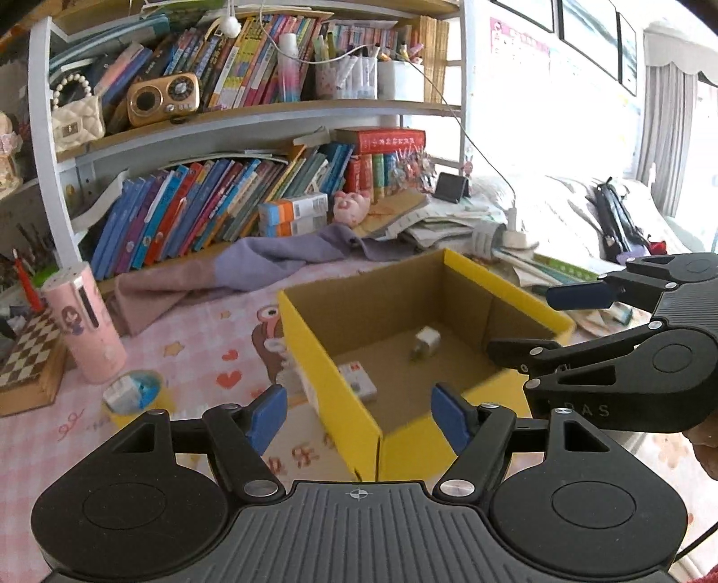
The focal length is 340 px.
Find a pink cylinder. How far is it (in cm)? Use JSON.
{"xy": [83, 320], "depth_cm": 33.5}
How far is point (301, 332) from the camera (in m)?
0.32
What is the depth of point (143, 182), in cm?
53.9
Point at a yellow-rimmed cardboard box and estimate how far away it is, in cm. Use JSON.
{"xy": [340, 385], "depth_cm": 24.6}
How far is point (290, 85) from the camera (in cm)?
56.6
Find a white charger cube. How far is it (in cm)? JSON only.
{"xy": [426, 341], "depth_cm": 42.5}
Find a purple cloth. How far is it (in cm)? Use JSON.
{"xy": [251, 265], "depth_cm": 59.5}
